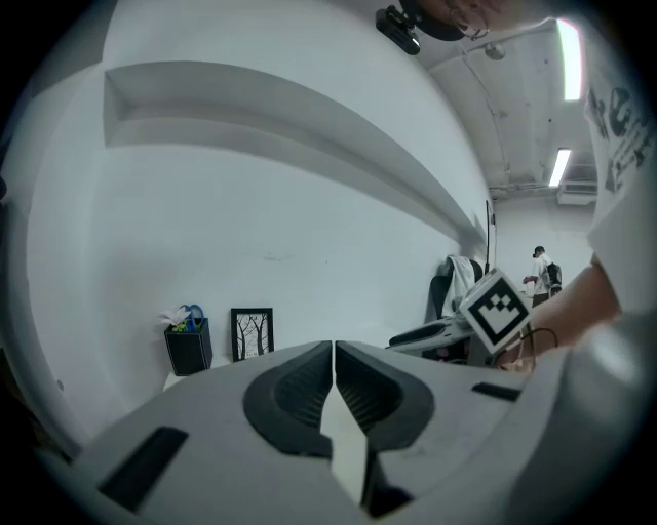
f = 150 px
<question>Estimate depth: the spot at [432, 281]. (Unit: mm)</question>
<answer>953 millimetres</answer>
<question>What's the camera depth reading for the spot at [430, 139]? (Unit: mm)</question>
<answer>583 millimetres</answer>
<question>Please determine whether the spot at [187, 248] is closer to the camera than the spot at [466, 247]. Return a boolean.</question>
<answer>True</answer>
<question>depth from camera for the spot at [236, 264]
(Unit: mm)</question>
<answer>373 millimetres</answer>
